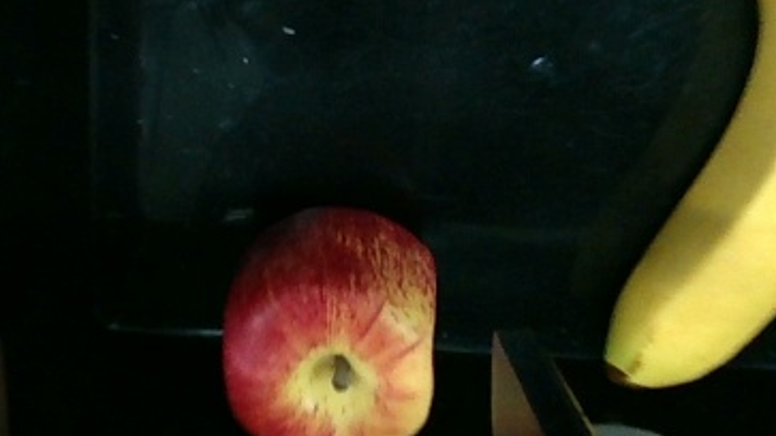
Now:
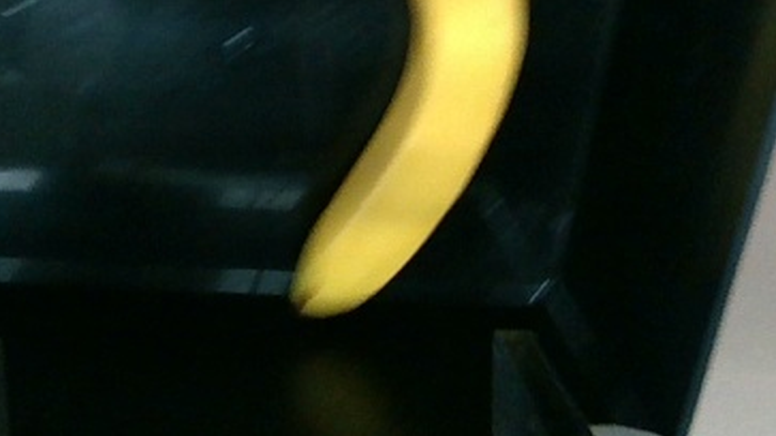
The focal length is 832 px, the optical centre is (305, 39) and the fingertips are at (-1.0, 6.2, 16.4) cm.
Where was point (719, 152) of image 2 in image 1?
out of view
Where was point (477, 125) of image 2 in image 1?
out of view
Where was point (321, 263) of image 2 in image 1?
[654, 323]
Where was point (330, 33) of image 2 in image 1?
[643, 57]
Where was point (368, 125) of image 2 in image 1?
[690, 165]
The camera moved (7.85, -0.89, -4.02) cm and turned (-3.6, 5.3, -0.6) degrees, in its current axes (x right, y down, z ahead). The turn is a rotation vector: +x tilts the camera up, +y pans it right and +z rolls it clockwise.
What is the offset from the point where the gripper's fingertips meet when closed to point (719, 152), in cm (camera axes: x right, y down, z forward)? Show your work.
In image 1: out of view, so can't triangulate
Depth ≈ 26.9 cm
Right of the camera = (x − centre x) × depth ÷ focal length = (719 − 305) × 26.9 ÷ 832 = 13.4 cm
Down from the camera = (y − centre y) × depth ÷ focal length = (152 − 39) × 26.9 ÷ 832 = 3.7 cm
From the fingertips = (right, down, depth) − fingertips = (13.4, 3.7, 26.9) − (-1.0, 6.2, 16.4) = (14.4, -2.5, 10.5) cm
Would closing now pinch that exact spot? no
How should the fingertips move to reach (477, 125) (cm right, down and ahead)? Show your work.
In image 1: out of view, so can't triangulate
Depth ≈ 30.0 cm
Right of the camera = (x − centre x) × depth ÷ focal length = (477 − 305) × 30.0 ÷ 832 = 6.2 cm
Down from the camera = (y − centre y) × depth ÷ focal length = (125 − 39) × 30.0 ÷ 832 = 3.1 cm
From the fingertips = (right, down, depth) − fingertips = (6.2, 3.1, 30.0) − (-1.0, 6.2, 16.4) = (7.2, -3.1, 13.6) cm
Would closing now pinch that exact spot? no
